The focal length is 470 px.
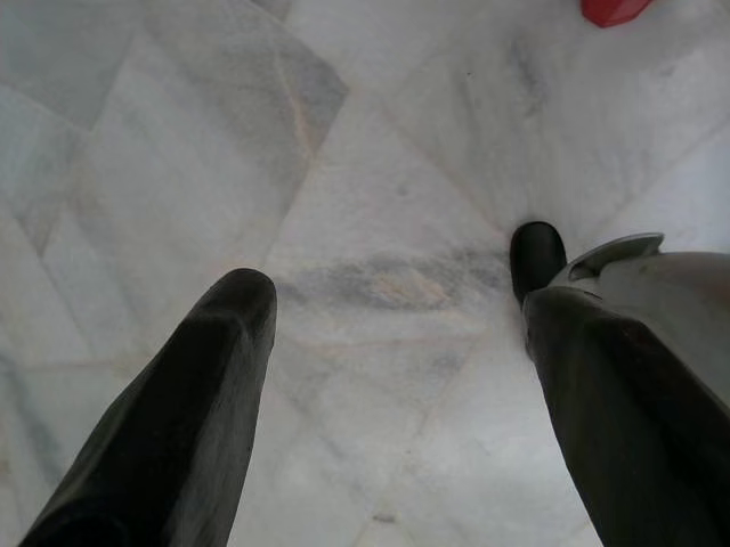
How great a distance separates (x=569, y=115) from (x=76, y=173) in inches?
27.97

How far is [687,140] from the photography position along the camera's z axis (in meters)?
0.558

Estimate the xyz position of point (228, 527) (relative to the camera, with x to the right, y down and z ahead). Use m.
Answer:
(-0.023, 0.041, 0.075)

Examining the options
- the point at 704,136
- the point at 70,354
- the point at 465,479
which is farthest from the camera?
the point at 70,354

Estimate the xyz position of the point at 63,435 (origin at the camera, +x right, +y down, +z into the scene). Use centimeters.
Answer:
(-52.3, 27.6, 78.8)

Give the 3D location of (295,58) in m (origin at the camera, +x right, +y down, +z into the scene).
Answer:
(-0.097, -0.293, 0.618)

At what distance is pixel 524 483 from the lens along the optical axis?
0.639 meters

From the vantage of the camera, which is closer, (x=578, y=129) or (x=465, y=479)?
(x=578, y=129)

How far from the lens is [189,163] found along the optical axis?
66.2 cm

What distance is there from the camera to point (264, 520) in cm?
71.2

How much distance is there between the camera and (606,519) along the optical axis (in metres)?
0.072

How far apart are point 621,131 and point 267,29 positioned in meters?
0.479

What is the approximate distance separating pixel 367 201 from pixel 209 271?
25.7 cm

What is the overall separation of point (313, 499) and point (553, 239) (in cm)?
51.0

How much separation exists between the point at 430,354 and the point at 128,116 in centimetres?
55.7

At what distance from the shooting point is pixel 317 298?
25.67 inches

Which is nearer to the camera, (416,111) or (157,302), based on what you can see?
(416,111)

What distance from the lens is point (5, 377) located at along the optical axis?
30.94 inches

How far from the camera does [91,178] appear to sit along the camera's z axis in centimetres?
69.5

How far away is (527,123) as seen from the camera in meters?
0.583

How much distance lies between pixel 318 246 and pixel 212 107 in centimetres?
24.7

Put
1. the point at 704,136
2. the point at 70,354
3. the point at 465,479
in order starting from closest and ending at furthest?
1. the point at 704,136
2. the point at 465,479
3. the point at 70,354

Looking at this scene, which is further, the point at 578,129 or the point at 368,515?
the point at 368,515
